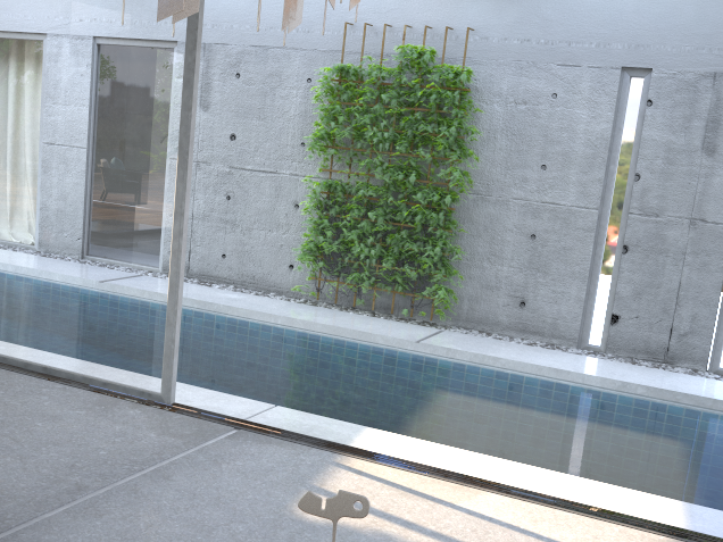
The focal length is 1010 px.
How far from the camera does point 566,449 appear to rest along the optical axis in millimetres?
6398

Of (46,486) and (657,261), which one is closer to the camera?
(46,486)

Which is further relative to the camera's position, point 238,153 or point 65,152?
point 238,153

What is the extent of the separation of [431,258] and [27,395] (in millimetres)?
4537

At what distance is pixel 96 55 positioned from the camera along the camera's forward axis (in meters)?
6.11

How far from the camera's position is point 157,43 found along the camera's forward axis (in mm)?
5934

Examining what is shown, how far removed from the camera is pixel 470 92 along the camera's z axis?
9429 mm

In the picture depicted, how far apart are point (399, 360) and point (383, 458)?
2799mm

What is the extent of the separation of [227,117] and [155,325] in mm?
4779

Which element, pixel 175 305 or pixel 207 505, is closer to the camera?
pixel 207 505

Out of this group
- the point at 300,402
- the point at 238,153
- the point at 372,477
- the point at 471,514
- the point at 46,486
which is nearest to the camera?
the point at 46,486

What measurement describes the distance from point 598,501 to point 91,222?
342cm

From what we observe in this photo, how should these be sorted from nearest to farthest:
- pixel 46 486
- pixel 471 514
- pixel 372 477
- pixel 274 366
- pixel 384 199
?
pixel 46 486 → pixel 471 514 → pixel 372 477 → pixel 274 366 → pixel 384 199

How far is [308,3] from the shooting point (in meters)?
10.0

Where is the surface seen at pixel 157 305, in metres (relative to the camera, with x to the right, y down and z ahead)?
(-1.25, 0.21, 6.10)

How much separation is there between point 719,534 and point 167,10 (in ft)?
14.3

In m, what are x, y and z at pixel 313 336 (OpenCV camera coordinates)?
(-0.43, 0.59, 8.92)

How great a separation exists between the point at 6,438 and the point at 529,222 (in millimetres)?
5549

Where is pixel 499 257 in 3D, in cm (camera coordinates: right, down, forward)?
(127, -12, 950)

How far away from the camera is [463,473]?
5515mm

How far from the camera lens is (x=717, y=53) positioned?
8657 mm

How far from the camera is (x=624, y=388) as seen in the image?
8.18m

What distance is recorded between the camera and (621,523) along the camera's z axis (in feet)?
16.5
